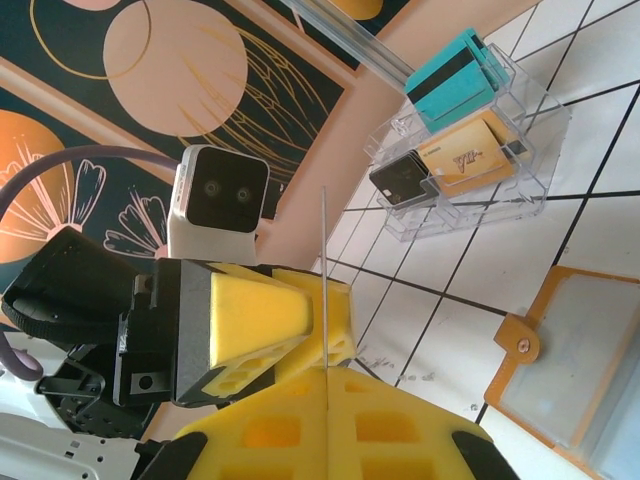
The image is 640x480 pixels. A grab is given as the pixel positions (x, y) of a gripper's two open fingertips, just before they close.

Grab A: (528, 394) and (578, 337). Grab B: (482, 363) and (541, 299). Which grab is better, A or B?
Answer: B

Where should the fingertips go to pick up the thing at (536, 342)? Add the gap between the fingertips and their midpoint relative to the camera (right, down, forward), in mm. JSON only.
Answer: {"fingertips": [[502, 369], [543, 315]], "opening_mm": 43, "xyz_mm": [131, 64, 252]}

